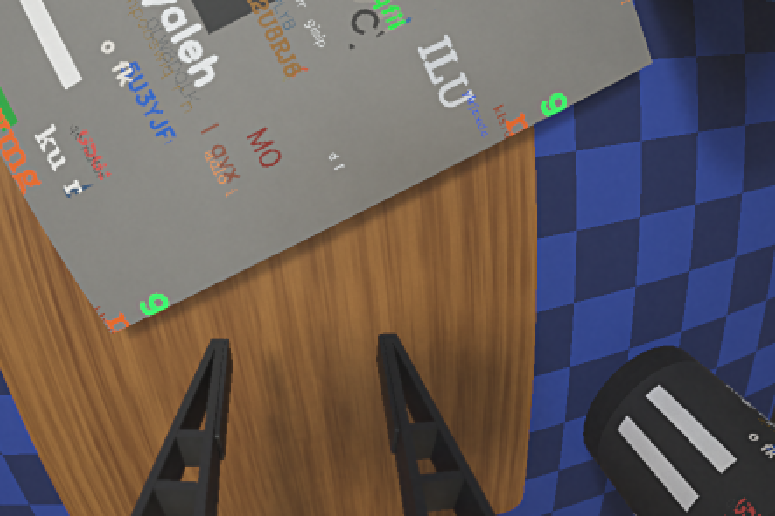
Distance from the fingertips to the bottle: 15.4 cm.
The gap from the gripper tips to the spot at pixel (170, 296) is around 5.6 cm.
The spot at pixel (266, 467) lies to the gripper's left.
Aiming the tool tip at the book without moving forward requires 0.6 cm left and 6.7 cm up.
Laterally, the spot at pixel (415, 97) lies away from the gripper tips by 3.4 cm right.
